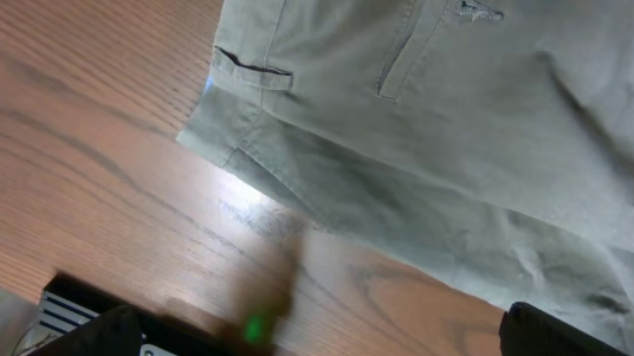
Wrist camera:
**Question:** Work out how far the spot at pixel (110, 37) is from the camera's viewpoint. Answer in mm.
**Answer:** 261

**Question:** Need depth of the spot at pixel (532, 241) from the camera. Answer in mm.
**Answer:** 284

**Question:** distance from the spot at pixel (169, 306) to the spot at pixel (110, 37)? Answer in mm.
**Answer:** 252

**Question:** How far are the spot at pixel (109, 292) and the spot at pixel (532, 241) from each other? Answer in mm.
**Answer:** 385

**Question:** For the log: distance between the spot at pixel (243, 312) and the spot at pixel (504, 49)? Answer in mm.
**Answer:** 314

